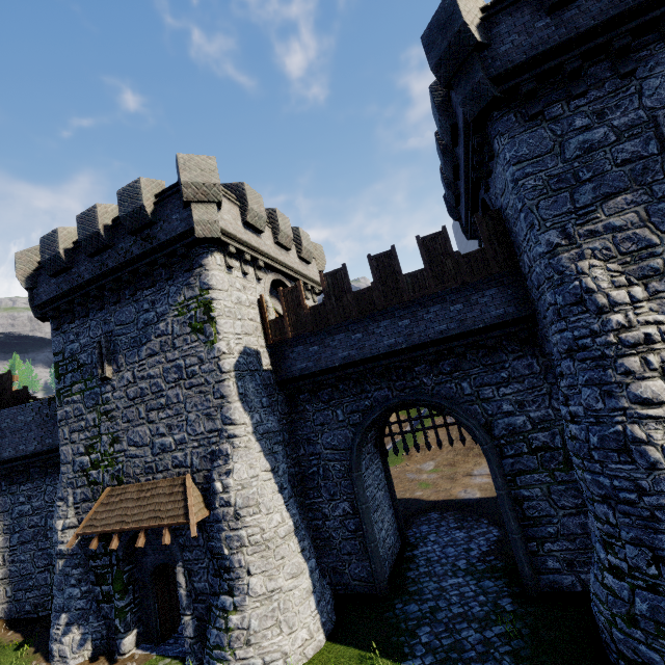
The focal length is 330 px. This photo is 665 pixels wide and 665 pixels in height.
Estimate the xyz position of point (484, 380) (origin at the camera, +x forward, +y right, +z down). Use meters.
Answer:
(11.54, 5.28, 1.68)

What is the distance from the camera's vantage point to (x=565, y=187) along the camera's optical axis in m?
8.28

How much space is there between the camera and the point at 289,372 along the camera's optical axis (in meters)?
13.9

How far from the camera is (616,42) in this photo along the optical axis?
7.86 meters

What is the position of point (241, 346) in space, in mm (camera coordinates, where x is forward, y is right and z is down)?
(12555, -3433, 530)

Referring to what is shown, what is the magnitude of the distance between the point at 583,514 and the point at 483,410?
4012mm

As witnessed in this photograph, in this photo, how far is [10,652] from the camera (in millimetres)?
13758

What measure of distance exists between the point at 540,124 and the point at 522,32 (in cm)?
235

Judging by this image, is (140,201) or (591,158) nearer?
(591,158)

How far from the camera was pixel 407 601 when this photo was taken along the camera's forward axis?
11.4 meters

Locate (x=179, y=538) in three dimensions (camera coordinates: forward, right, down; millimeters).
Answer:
(11766, -5423, 7298)

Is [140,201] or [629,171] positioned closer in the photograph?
[629,171]

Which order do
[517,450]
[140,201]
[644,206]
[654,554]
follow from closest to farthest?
[654,554]
[644,206]
[517,450]
[140,201]

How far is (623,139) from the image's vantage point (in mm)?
7922

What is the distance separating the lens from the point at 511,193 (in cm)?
929

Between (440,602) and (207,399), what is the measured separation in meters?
10.4

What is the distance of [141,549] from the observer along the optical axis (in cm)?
1298

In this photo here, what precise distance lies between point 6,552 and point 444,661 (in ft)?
68.8

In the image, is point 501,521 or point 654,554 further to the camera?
point 501,521

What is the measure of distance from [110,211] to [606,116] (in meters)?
17.1

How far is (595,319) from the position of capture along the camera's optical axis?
765 centimetres

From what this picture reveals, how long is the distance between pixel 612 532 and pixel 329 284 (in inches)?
422

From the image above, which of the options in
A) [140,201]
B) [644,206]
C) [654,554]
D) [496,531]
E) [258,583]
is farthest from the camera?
[496,531]
